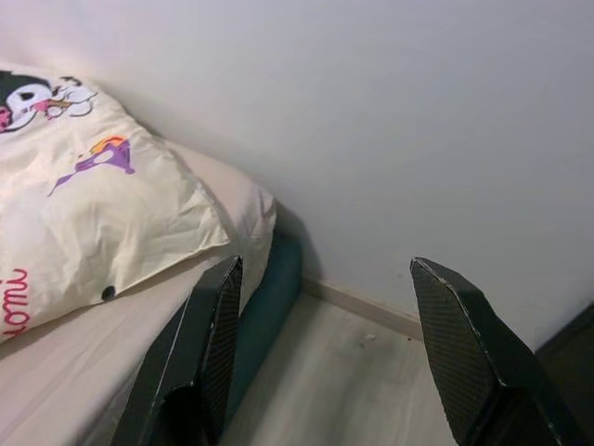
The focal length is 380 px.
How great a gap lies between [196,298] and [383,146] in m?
0.500

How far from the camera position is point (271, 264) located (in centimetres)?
75.3

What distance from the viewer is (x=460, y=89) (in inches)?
17.36

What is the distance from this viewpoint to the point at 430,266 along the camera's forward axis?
0.345 feet

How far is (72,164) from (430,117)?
0.503m

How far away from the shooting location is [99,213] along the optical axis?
490mm

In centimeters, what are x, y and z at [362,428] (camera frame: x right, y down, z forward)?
(12.9, 41.8, 77.2)

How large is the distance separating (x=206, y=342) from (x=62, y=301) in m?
0.471

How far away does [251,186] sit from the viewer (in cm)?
65.4

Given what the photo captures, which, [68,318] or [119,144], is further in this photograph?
[119,144]

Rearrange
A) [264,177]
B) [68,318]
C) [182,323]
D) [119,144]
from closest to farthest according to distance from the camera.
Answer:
[182,323] < [68,318] < [119,144] < [264,177]

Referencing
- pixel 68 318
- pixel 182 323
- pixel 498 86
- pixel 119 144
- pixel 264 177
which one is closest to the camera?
pixel 182 323

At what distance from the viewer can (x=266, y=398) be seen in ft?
2.655

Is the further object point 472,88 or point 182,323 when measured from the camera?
point 472,88

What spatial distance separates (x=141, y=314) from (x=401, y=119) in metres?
0.417

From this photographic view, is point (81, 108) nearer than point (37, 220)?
No

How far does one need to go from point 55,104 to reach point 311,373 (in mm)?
703

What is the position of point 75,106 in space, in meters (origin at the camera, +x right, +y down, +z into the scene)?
(-0.365, -0.187, 0.628)

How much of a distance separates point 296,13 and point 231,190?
0.283 metres

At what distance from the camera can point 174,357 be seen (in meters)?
0.070

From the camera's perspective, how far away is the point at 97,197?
1.643 feet

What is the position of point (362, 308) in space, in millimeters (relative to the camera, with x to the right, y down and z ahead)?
(147, 201, 881)

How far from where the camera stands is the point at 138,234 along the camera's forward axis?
1.613 feet
